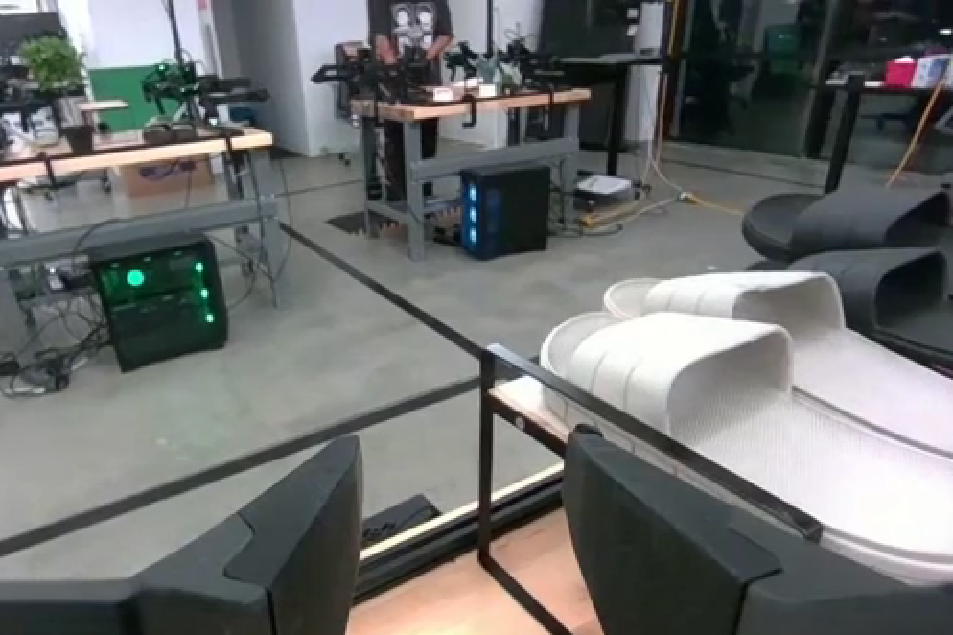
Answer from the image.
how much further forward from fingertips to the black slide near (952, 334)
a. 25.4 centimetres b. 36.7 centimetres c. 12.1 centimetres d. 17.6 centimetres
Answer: a
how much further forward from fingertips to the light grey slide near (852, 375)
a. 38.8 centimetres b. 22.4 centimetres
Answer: b
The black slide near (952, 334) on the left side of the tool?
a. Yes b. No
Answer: b
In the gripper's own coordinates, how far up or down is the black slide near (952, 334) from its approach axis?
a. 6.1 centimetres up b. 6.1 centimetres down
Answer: b
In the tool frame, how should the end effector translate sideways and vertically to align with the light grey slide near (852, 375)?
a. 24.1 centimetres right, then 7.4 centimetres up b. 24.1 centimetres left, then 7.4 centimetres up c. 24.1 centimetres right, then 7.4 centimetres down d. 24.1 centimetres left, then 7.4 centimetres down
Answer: c
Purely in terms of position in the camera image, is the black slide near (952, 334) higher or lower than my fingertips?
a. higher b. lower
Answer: a
